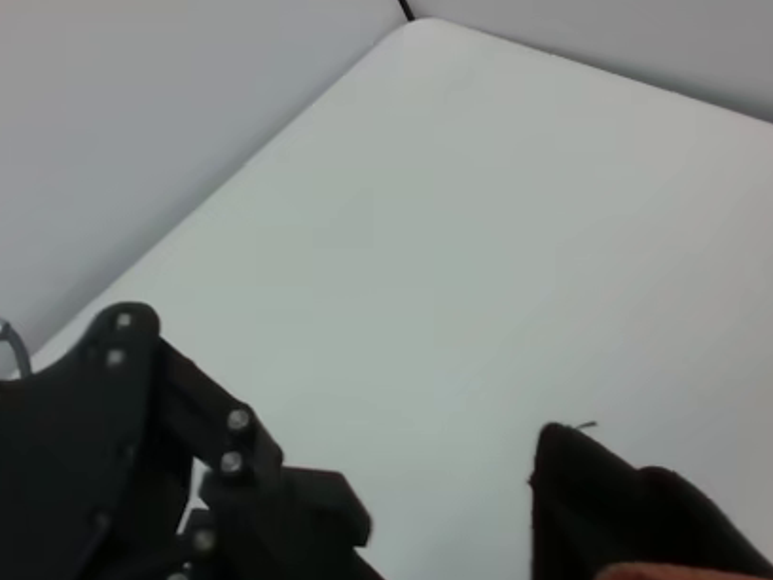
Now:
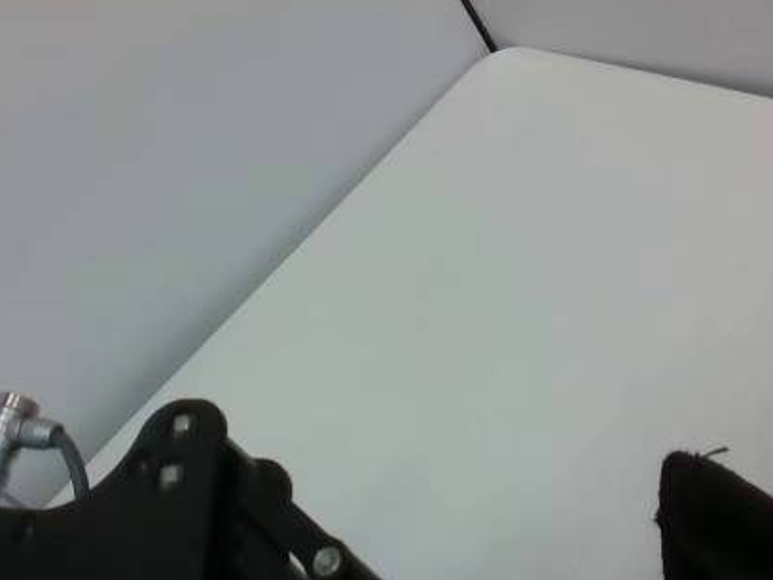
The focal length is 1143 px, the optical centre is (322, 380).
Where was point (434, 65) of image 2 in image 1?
[358, 29]
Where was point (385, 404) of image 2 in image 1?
[291, 344]
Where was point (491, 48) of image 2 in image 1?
[409, 17]
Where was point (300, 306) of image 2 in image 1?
[216, 248]
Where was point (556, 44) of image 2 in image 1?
[471, 19]
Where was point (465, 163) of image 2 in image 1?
[380, 125]
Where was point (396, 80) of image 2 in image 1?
[321, 40]
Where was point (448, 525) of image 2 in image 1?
[341, 456]
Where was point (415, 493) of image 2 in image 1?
[314, 426]
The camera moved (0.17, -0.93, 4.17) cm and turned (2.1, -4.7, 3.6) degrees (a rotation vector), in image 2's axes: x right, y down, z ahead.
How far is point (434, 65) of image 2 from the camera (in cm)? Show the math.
Match in image 1: (358, 29)
Lens distortion: small
Corrected for the turn = (358, 29) rotated by (-2.1, 4.7, -3.6) degrees = (431, 68)
Disparity in x = 431 - 434 = -3 px, too small to triangulate
Depth ≈ 73.2 cm
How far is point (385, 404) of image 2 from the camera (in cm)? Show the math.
Match in image 1: (291, 344)
Lens distortion: small
Corrected for the turn = (291, 344) rotated by (-2.1, 4.7, -3.6) degrees = (384, 385)
Disparity in y = 385 - 404 = -19 px
Pixels from centre = 385 - 380 = 5 px
Depth = (focal length × move down - pixels from centre × move ahead) / disparity = (1143 × (-0.93) - 5 × 4.17) / (-19) = (-1062.99 - 20.85) / (-19) = -1083.84 / (-19) = 57.0 cm
